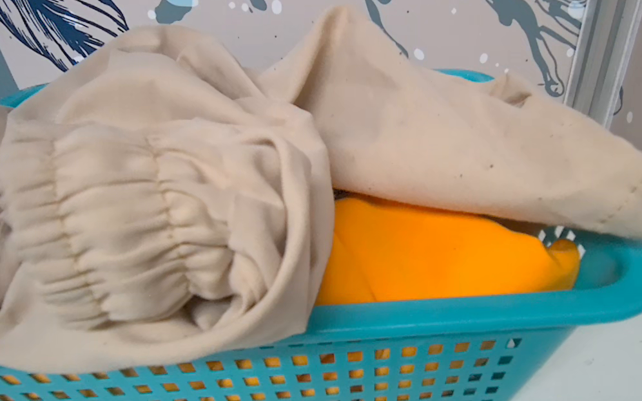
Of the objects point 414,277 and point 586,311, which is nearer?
point 586,311

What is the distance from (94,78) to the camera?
0.244 m

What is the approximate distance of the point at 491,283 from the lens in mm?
155

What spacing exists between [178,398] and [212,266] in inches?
3.77

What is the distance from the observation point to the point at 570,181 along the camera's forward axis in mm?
140

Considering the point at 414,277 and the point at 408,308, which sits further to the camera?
the point at 414,277

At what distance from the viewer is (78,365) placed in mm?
122

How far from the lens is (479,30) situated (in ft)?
1.446

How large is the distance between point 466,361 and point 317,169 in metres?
0.093

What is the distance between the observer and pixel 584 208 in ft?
0.453

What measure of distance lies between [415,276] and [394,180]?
0.038 metres

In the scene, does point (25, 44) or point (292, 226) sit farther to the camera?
point (25, 44)

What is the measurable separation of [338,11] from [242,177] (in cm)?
14.6

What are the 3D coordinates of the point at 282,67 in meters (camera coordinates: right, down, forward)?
(-0.018, -0.065, 0.251)

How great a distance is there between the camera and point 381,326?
137mm

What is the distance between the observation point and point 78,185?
114 millimetres

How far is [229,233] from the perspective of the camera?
122 millimetres

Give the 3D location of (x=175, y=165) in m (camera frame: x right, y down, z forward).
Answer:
(-0.037, -0.008, 0.125)

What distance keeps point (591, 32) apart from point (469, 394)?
1.284 ft

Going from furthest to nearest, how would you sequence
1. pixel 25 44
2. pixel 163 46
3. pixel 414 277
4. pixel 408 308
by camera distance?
1. pixel 25 44
2. pixel 163 46
3. pixel 414 277
4. pixel 408 308

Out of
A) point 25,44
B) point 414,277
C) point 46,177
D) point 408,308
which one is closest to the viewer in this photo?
point 46,177

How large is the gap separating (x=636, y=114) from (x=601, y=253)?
12.45 inches

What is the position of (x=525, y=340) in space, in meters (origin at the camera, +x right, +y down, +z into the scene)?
(0.079, 0.050, 0.153)
